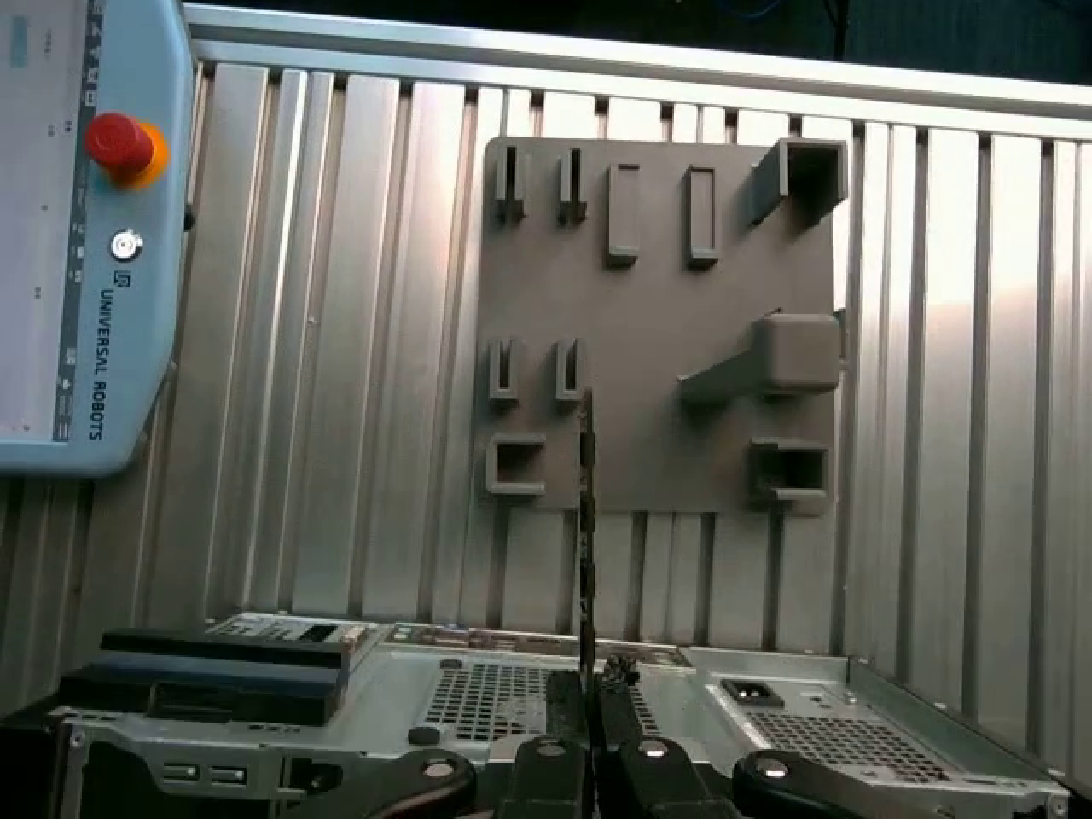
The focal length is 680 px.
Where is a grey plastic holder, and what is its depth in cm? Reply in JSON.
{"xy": [638, 277], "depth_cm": 39.1}
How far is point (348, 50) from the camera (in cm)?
40.7
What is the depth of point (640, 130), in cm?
40.4
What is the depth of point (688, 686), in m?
0.312
